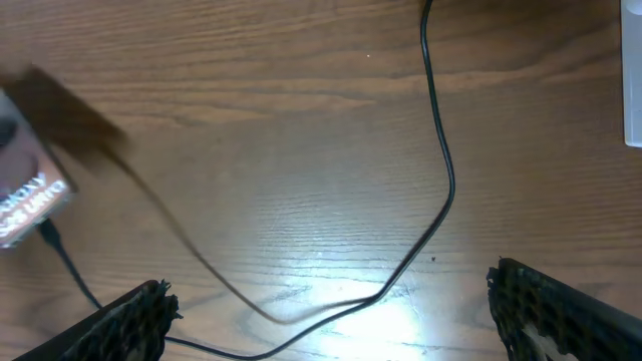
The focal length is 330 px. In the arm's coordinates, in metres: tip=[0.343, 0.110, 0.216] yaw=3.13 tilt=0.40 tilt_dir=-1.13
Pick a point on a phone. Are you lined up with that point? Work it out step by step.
Phone: pixel (25, 196)
Spot straight below the gripper: (361, 199)
Error right in the picture ≈ -0.297 m
Error up in the picture ≈ 0.004 m
Picture right, in the arm's axes = (cos(yaw), sin(yaw)) = (cos(3.13), sin(3.13)) = (-1.000, 0.012)
Picture up, in the arm's axes = (-sin(yaw), cos(yaw)) = (-0.012, -1.000)
Move = error right * picture right + error up * picture up = -0.297 * (-1.000, 0.012) + 0.004 * (-0.012, -1.000) = (0.297, -0.008) m
Target = tip + move = (0.343, 0.110) + (0.297, -0.008) = (0.640, 0.102) m
Distance to move = sqrt(0.297^2 + (-0.008)^2) = 0.297 m
Lined up (within 0.02 m)? 0.297 >= 0.02, so no
